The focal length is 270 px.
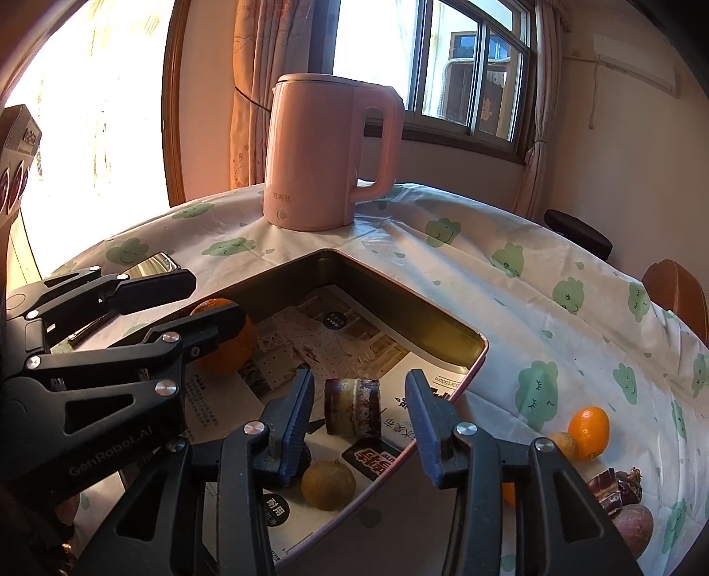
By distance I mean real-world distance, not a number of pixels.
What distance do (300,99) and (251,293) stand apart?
0.24 metres

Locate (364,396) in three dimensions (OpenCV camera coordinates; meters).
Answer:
(0.004, 0.045, 0.128)

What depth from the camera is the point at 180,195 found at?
2.597 feet

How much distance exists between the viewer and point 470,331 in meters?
0.16

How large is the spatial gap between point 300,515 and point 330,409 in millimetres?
59

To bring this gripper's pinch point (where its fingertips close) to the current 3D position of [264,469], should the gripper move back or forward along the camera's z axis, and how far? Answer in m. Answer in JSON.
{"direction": "back", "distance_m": 0.066}

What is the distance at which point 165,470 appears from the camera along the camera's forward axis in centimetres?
5.1

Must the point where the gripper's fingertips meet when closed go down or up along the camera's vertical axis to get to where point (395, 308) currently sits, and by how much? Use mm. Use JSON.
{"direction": "up", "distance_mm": 34}

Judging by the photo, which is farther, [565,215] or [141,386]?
[565,215]

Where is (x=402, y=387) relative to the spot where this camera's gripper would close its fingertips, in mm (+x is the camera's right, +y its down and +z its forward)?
(28, 17, 42)

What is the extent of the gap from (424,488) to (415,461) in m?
0.02

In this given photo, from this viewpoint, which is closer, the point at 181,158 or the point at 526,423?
the point at 526,423

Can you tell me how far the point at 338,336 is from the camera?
203mm

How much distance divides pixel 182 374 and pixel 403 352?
5.91 inches

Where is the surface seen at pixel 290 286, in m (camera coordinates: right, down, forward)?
(-0.053, -0.015, 0.212)

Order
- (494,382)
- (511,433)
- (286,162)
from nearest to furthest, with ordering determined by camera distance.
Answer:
(511,433)
(494,382)
(286,162)

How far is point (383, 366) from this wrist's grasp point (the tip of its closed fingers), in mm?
58

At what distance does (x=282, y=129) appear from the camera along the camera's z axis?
28.1cm

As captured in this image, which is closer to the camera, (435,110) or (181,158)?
(181,158)

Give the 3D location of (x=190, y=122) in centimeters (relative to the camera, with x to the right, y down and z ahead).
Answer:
(-57.4, -62.9, 64.2)

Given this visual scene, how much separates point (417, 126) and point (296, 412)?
1.47 metres

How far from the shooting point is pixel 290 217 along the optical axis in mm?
342

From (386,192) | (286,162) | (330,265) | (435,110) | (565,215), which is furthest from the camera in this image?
(565,215)

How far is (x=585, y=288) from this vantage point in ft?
0.82

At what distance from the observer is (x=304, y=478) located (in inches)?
4.25

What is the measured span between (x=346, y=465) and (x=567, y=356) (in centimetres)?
22.2

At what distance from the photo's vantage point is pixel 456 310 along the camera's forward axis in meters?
0.24
